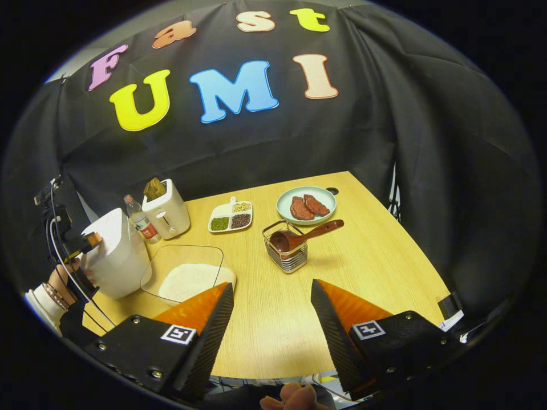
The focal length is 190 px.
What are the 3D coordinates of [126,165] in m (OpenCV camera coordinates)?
(-0.727, -0.228, 0.674)

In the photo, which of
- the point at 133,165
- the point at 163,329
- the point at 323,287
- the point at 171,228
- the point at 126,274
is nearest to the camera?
the point at 163,329

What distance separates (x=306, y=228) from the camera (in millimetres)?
545

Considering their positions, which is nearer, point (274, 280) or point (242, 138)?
point (274, 280)

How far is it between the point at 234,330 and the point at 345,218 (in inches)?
18.63

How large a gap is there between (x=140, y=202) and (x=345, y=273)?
1011 mm

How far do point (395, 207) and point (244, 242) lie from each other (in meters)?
0.793

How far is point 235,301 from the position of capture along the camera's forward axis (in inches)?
14.43

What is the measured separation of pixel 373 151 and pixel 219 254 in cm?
83.1

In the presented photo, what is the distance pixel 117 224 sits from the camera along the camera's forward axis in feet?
1.254

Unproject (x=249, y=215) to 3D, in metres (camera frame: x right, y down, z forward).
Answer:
(-0.081, 0.042, 0.618)

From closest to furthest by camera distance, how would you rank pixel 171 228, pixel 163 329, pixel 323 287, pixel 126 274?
pixel 163 329, pixel 323 287, pixel 126 274, pixel 171 228

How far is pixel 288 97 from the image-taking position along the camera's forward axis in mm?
646

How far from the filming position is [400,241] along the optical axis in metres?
0.416

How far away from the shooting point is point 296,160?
2.705ft

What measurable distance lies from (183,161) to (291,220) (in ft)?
1.878

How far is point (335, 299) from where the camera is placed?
10.8cm

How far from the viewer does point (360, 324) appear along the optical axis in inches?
2.68

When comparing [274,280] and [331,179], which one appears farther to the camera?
[331,179]

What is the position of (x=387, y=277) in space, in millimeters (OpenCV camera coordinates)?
(271, 193, 342)

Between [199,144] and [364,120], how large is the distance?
77.2 cm

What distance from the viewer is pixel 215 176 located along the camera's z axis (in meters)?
0.813

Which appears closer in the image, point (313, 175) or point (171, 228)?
point (171, 228)
